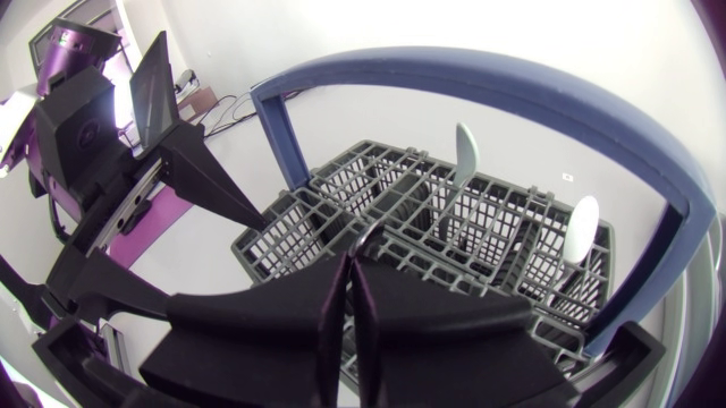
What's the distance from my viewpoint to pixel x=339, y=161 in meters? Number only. 0.204
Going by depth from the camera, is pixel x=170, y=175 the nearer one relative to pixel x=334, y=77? no
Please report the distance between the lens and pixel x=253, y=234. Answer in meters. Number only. 0.168
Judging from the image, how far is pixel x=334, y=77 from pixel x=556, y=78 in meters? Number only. 0.070
